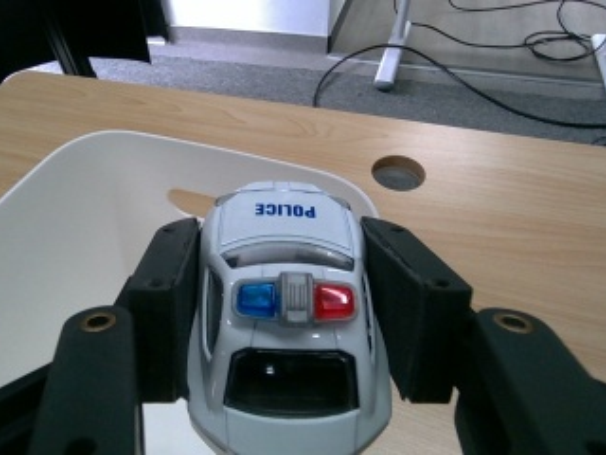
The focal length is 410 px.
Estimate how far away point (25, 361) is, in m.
0.24
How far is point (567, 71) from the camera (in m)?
1.52
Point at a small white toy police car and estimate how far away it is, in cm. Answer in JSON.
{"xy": [290, 370], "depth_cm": 7.6}
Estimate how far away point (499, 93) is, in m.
1.50
